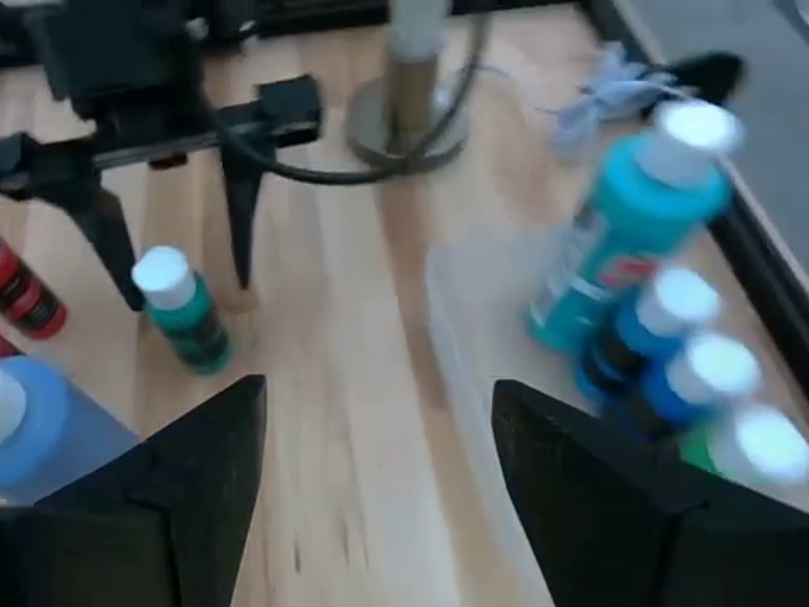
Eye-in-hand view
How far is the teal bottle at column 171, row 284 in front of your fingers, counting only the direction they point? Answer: 157 millimeters
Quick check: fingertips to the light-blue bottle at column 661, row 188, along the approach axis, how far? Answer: 135 millimeters
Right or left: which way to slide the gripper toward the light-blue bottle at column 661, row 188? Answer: right
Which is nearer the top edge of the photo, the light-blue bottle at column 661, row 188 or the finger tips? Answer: the light-blue bottle at column 661, row 188
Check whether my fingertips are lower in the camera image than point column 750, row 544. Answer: no
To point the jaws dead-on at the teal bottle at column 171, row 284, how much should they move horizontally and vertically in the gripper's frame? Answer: 89 millimeters left, 27 millimeters down
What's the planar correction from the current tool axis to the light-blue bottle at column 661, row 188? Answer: 126 millimeters right, 23 millimeters up
